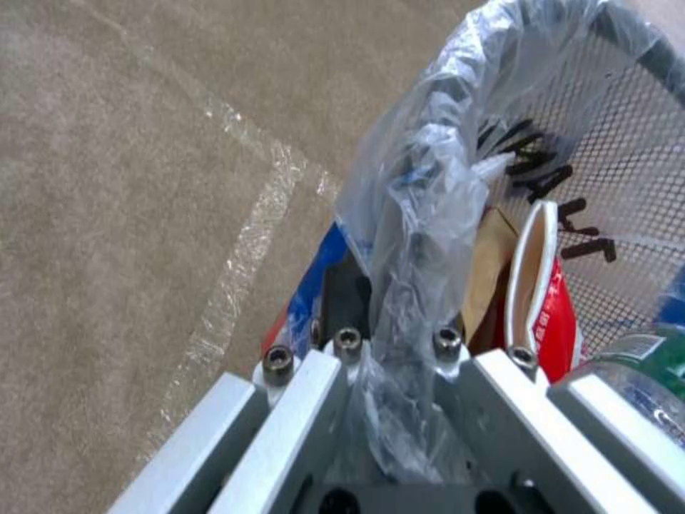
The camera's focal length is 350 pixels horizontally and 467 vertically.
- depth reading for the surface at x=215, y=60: 0.61 meters
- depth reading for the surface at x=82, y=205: 0.44 meters
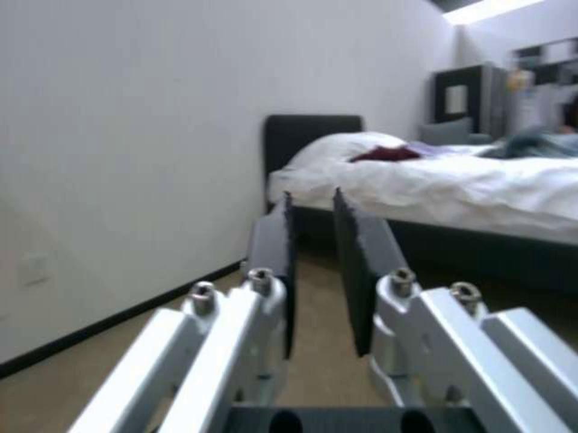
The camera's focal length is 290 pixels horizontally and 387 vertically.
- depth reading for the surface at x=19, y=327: 1.30 meters
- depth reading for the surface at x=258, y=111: 2.25 meters
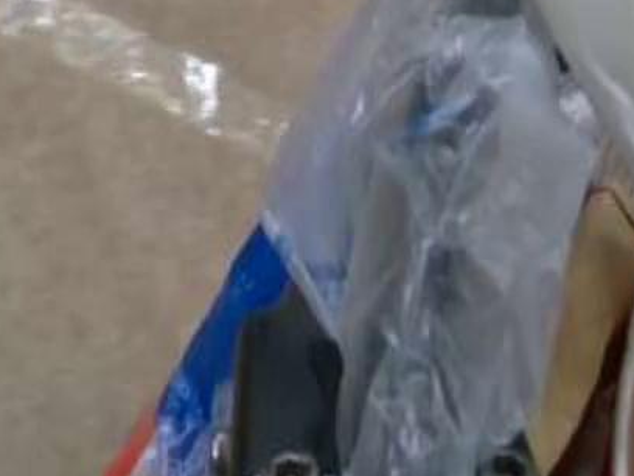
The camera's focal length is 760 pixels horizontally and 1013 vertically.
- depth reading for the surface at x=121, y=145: 0.51 meters
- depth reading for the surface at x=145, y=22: 0.56 meters
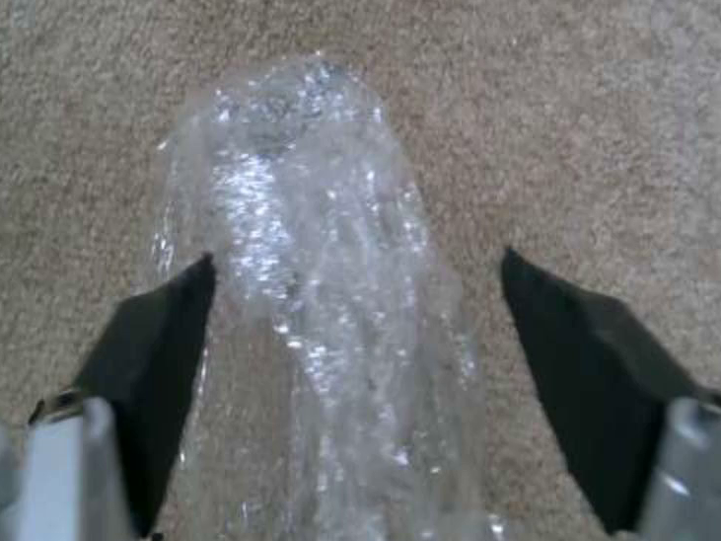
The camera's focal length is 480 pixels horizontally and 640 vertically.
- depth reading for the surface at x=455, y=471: 0.16 meters
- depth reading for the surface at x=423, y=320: 0.17 meters
